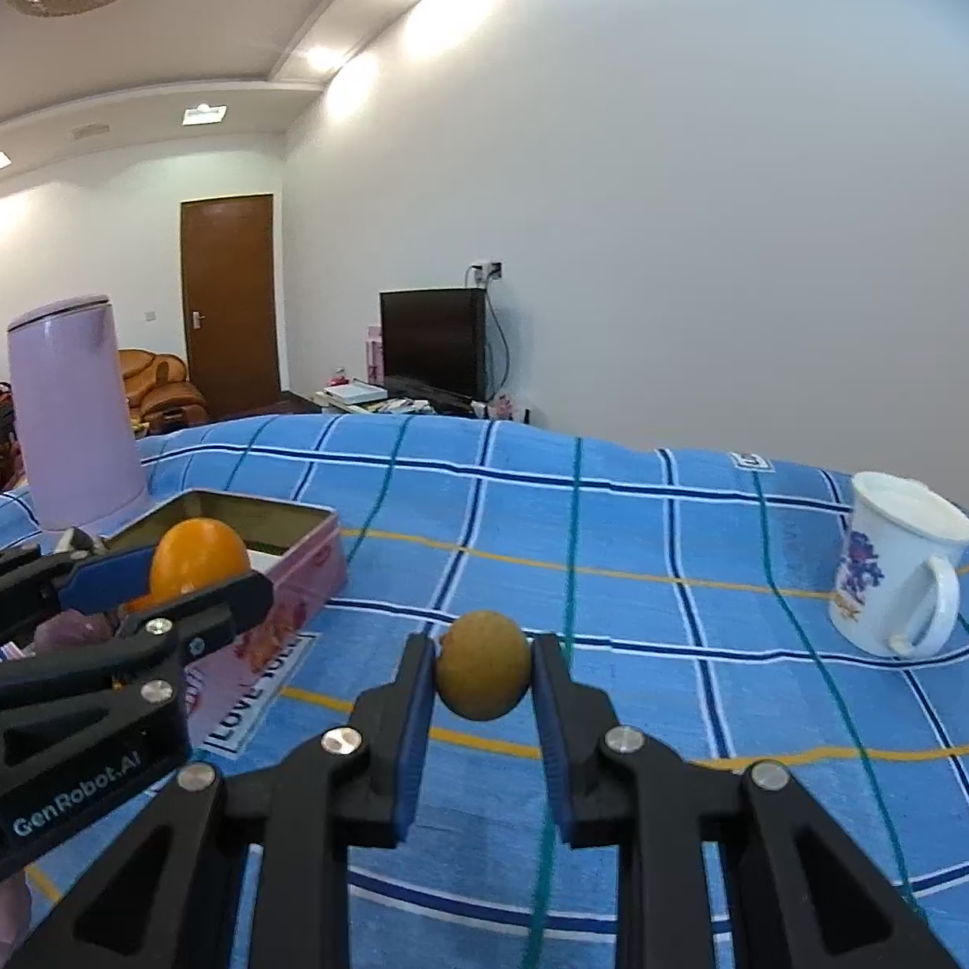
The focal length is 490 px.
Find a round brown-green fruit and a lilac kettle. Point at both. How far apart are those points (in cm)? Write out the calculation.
Round brown-green fruit: pixel (485, 662), depth ≈ 11.0 cm
Lilac kettle: pixel (85, 473), depth ≈ 34.9 cm
Difference across the image ≈ 38.5 cm
Depth difference = 34.9 − 11.0 = 23.9 cm
Distance = √(difference across the image² + depth difference²) = √(38.5² + 23.9²) = 45.3 cm
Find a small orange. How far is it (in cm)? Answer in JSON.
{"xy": [199, 551], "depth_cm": 13.4}
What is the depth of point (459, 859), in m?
0.15
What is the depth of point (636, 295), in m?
1.31
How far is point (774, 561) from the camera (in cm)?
32.0
